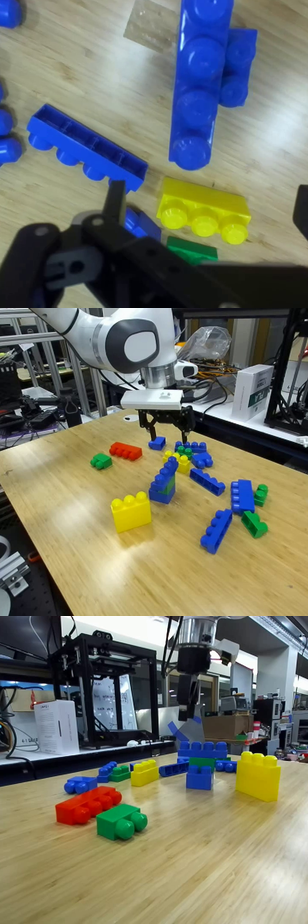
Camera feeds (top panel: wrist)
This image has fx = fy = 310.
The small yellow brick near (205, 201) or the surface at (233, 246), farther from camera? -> The surface at (233, 246), I'd say.
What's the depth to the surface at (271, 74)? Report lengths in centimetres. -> About 29.7 centimetres.
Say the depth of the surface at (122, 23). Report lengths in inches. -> I'd say 11.3 inches.
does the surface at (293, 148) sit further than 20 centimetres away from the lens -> yes
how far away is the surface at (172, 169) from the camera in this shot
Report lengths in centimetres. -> Looks like 34.9 centimetres.
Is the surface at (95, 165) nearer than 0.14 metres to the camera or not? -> no
